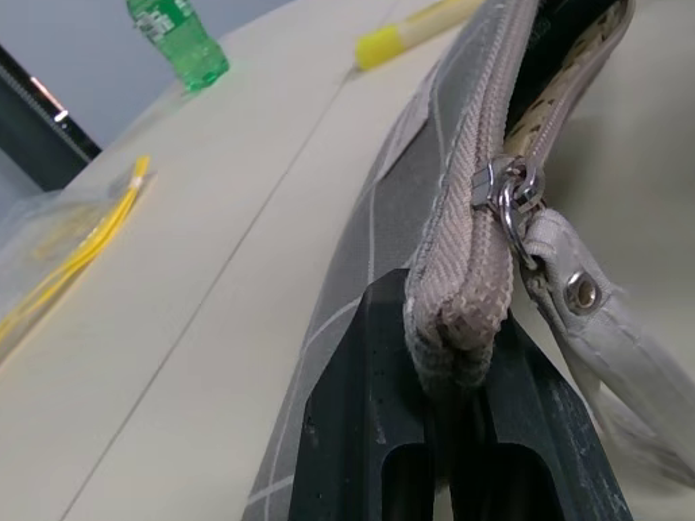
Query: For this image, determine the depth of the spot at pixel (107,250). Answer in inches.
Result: Around 15.7 inches.
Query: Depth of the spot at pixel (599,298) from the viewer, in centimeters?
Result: It's 7.1 centimeters away.
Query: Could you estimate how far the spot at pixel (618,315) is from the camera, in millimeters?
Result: 72 millimeters or so.
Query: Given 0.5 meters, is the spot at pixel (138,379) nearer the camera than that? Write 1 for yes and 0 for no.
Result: 1
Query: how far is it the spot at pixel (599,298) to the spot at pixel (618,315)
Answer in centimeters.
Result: About 0.4 centimeters, straight-line.
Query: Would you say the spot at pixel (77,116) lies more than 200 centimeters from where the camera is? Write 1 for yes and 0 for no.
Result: 0
